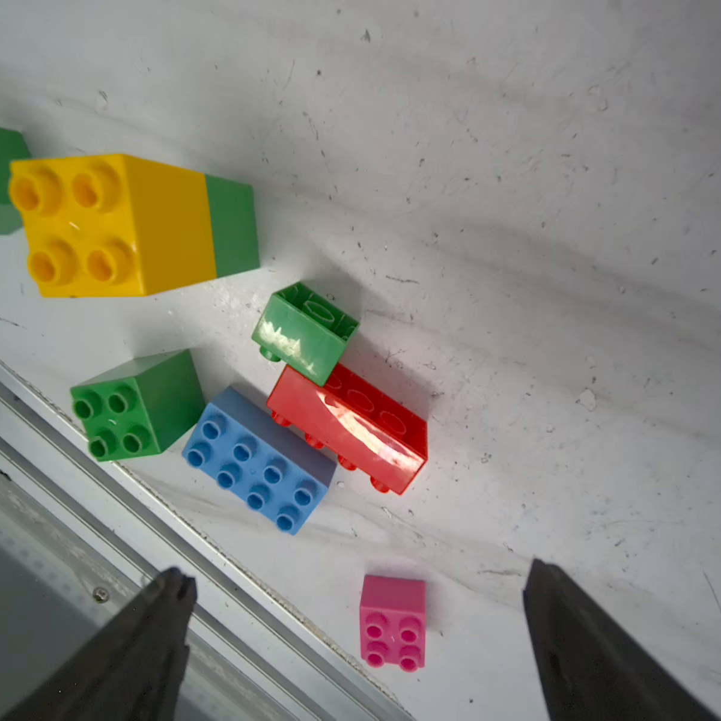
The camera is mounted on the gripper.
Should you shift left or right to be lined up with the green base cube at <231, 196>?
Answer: It's left for the green base cube at <231, 196>.
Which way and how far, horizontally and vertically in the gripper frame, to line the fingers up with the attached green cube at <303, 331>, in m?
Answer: Move 0.021 m left and 0.032 m up.
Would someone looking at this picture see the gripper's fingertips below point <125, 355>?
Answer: Yes.
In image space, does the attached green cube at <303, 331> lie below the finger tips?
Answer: No.
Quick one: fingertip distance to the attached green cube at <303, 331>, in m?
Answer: 0.081 m, roughly.
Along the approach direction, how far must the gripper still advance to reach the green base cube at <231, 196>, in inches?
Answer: 3.7 in from the fingertips.
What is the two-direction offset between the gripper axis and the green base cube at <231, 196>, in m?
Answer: You'd move 0.048 m left and 0.072 m up.
